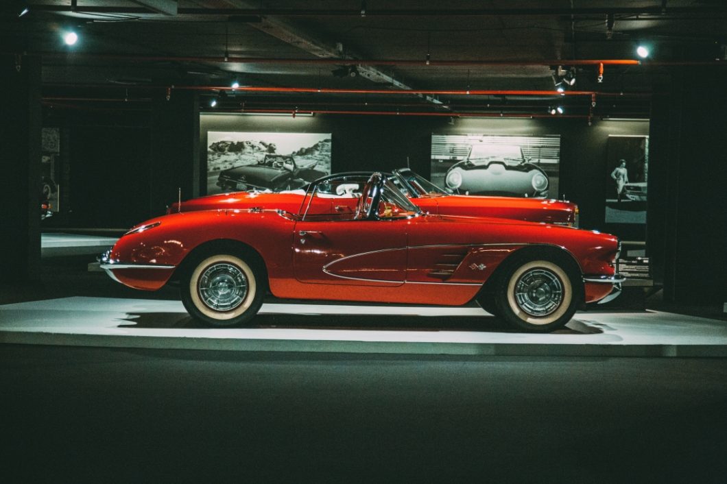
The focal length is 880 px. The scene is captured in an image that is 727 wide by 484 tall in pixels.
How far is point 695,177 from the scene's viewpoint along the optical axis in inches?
480

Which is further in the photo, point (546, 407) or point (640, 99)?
point (640, 99)

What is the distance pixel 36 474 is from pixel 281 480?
1.25 m

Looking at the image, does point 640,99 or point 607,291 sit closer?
point 607,291

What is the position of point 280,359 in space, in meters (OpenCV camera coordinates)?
(-0.73, 1.04, 7.81)

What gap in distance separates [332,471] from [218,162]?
25.3 metres

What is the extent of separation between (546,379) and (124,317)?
484 centimetres

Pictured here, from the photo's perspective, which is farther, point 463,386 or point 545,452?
point 463,386

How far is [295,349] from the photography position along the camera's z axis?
821 cm

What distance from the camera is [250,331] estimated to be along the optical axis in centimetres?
877

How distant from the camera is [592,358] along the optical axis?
809cm

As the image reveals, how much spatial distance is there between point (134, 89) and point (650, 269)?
15.9 m

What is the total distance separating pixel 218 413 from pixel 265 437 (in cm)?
69

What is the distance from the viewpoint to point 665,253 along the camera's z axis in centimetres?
1271

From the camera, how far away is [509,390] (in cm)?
664

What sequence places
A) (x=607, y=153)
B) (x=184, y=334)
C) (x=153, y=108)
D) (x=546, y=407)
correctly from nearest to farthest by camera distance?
(x=546, y=407) < (x=184, y=334) < (x=153, y=108) < (x=607, y=153)

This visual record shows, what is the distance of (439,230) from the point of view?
8.96 meters

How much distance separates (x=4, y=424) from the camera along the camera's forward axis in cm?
544

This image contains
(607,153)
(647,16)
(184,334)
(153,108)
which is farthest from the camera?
(607,153)

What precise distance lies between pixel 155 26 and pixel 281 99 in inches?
444

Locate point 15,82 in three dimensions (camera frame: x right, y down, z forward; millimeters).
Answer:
(-5383, -2466, 13680)

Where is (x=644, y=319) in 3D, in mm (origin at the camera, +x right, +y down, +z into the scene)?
(3237, 897, 10195)

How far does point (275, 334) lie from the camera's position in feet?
28.3
